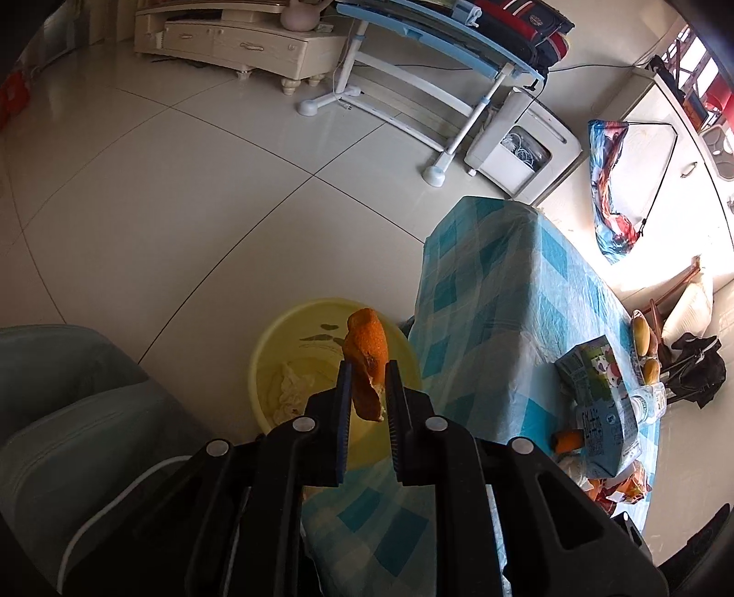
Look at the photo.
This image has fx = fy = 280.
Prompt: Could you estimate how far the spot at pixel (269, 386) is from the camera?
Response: 19.0 inches.

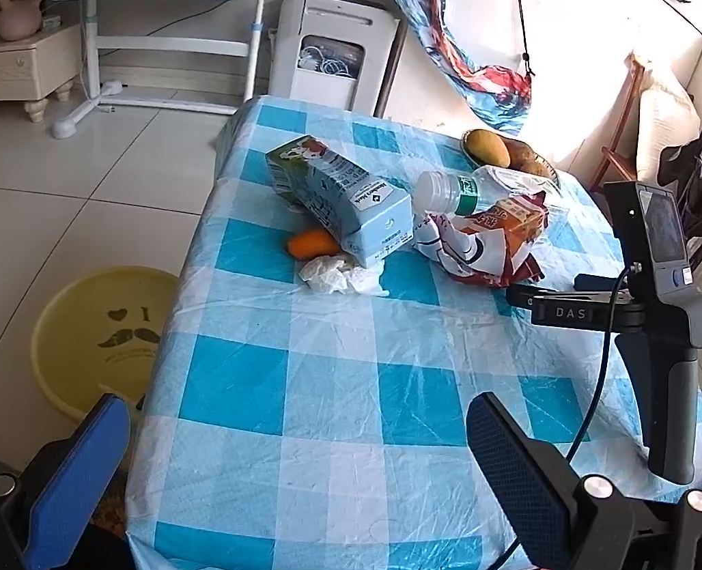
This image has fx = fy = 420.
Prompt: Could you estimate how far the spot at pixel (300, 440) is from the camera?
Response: 8.2 inches.

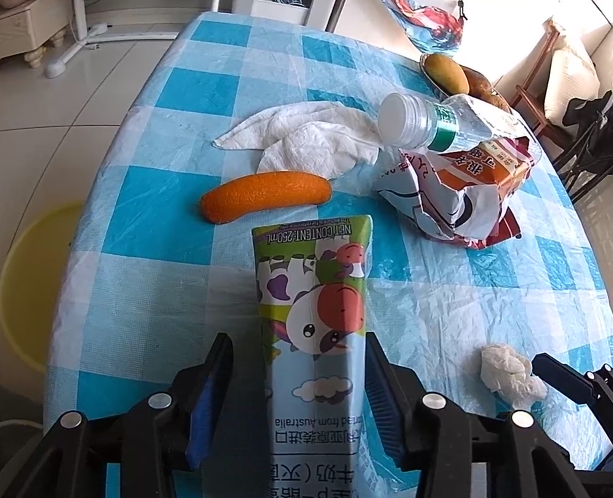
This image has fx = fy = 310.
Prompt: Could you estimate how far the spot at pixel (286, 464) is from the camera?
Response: 3.1 inches.

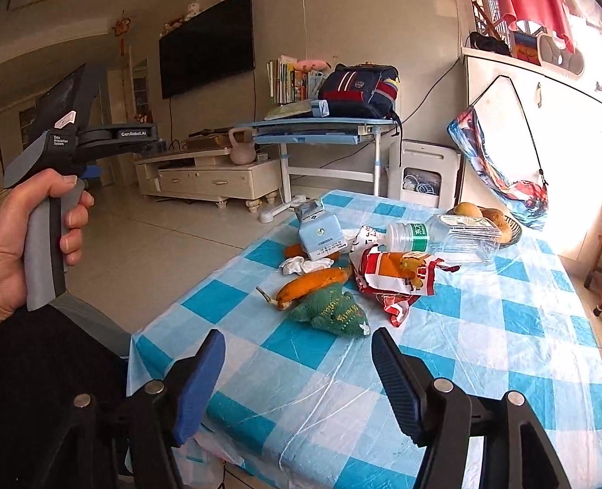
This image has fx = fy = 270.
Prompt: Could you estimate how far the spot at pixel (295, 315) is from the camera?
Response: 8.9 inches.

